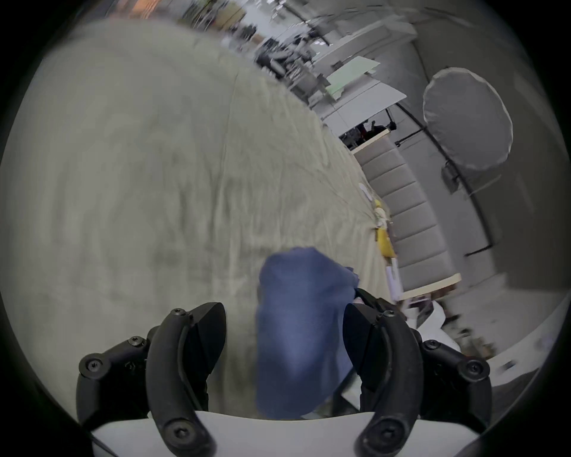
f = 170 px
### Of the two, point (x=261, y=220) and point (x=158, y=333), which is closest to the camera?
point (x=158, y=333)

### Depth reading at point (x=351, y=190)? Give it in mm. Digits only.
600

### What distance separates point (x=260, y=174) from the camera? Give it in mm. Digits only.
215

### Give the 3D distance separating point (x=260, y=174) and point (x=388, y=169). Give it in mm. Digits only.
1167

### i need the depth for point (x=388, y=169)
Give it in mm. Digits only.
1021

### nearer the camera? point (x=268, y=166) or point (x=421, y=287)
point (x=268, y=166)

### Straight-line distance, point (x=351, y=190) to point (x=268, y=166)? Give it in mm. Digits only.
459

